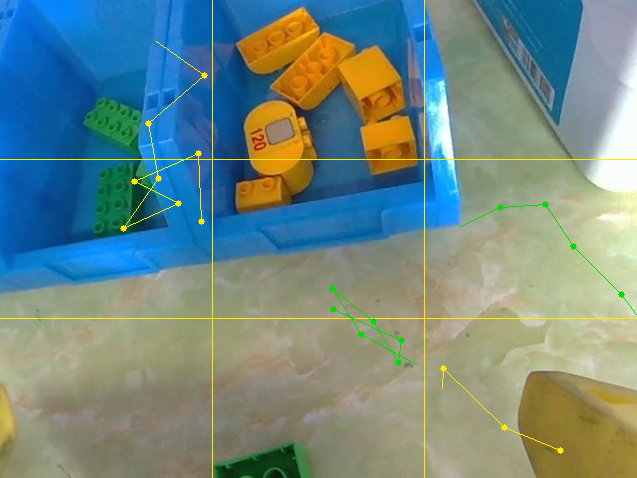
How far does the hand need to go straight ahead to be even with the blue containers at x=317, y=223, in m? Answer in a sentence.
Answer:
The remaining forward travel before the fingers are even with the blue containers at x=317, y=223 is 0.194 meters.
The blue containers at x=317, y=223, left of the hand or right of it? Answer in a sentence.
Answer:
In this image, the blue containers at x=317, y=223 sit on the gripper's right.
